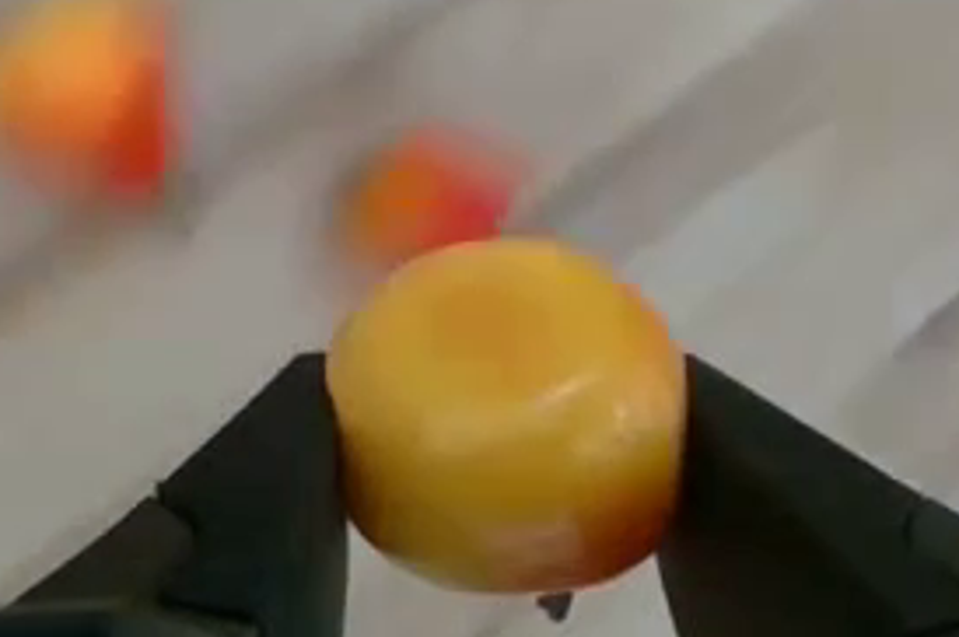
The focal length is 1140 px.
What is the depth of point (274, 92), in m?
0.212
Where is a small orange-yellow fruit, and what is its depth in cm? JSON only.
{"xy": [502, 362], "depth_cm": 9.0}
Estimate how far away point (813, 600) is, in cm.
7.2
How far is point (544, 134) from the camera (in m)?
0.240
